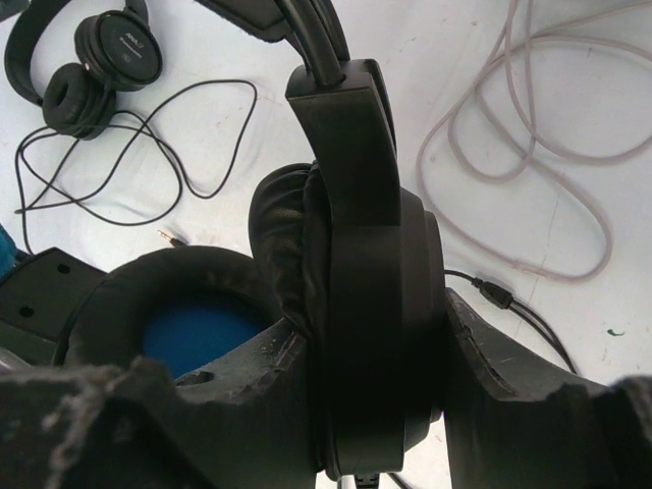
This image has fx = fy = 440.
<question>Should someone push the ear cup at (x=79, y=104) leftward, as the camera sees it, to bring it within the gripper's reach?</question>
<answer>No.</answer>
<question>Drag the bulky black headphones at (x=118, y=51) horizontally toward the nearest side edge of the frame. Which of its sides is at the back, left or right?</question>
<answer>Right.</answer>
<question>If the left and right halves of the photo were swapped, would the ear cup end up in the left half?</question>
<answer>No.</answer>
<question>Going by the picture, should the bulky black headphones be shifted right or left to make it less off-centre?</question>
<answer>Right.</answer>
